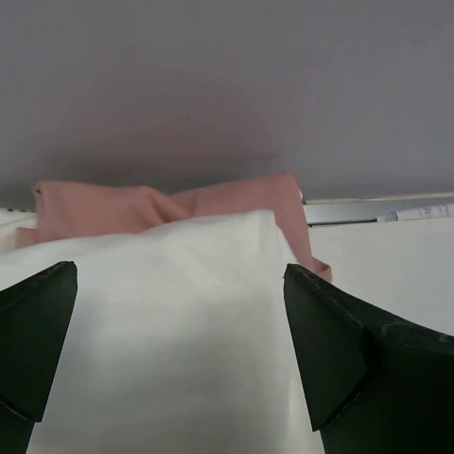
[INFO] fingertip-to-white shirt at pixel (170, 322) distance: 68 mm
